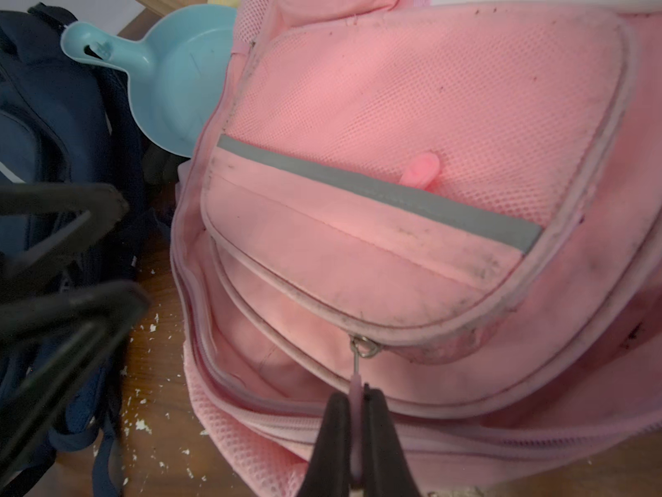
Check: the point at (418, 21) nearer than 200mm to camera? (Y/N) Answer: Y
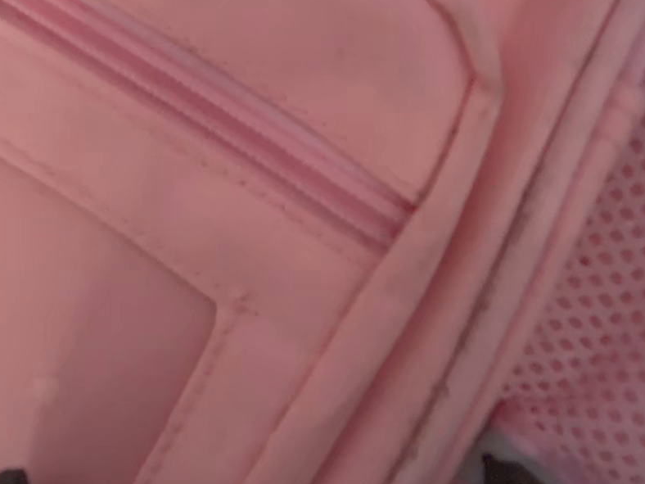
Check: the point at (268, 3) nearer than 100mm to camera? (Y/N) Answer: Y
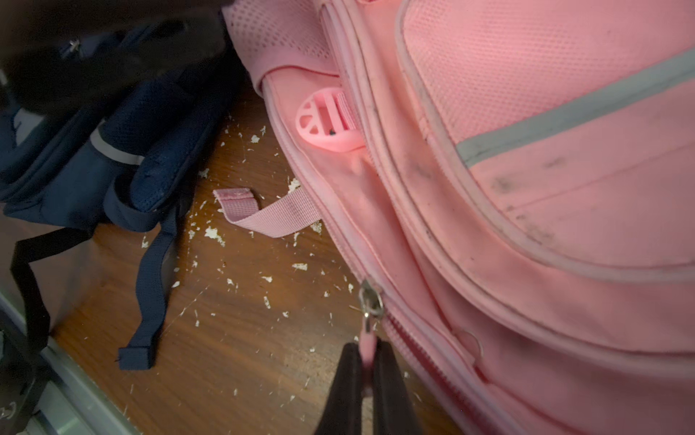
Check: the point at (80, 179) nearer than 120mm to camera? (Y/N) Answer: N
